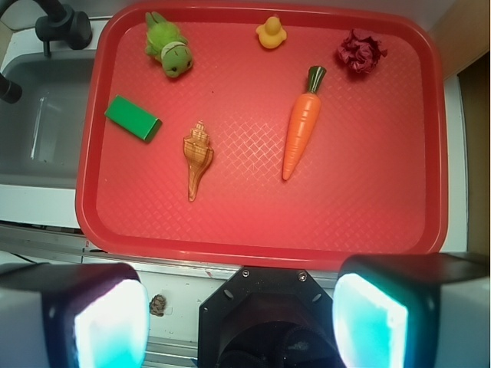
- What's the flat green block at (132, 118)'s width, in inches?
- ~1.2 inches
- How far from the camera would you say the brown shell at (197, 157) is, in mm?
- ~273 millimetres
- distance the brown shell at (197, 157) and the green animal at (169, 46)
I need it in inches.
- ~5.0 inches
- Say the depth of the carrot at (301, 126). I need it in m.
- ~0.276 metres
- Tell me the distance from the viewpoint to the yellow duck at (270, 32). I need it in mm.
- ~291 millimetres
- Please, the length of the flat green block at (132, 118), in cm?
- ~6.4 centimetres
